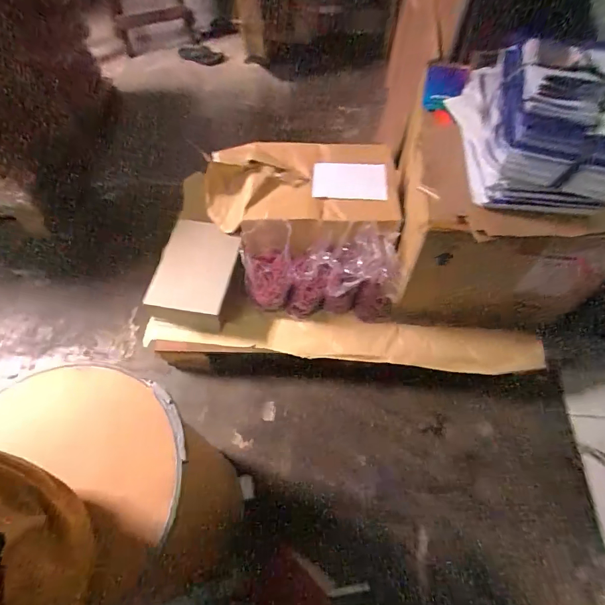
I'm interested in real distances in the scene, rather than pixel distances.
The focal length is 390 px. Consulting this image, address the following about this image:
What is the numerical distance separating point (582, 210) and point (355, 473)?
0.823m

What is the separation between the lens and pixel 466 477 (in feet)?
3.516

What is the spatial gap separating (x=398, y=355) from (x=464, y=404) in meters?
0.264

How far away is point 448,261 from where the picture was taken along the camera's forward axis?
2.899 feet

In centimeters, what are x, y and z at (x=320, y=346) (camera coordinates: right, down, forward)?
(5.1, 12.2, 109.2)

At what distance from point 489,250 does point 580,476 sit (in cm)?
65.7

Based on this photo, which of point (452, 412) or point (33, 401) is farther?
point (452, 412)

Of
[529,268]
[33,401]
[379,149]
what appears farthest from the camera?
[379,149]

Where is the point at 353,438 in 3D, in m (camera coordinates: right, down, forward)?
(0.148, 0.389, 1.129)

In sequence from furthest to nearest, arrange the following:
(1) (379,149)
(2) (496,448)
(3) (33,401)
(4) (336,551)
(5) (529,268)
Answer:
(1) (379,149) → (2) (496,448) → (4) (336,551) → (5) (529,268) → (3) (33,401)

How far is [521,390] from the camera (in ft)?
3.621

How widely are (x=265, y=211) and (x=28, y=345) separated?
906mm

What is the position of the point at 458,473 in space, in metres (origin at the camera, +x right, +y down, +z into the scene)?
(0.426, 0.470, 1.078)

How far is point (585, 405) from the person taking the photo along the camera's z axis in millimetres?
1119

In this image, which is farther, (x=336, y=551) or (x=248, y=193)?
(x=248, y=193)

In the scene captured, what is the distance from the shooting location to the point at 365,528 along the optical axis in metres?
1.013

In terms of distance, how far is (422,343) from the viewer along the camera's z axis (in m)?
1.073

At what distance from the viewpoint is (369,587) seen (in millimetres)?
933

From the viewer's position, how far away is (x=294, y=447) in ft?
3.727

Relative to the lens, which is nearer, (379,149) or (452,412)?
(452,412)

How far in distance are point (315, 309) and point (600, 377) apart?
2.730 feet

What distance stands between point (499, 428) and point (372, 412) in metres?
0.352

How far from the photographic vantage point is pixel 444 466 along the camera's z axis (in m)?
1.090
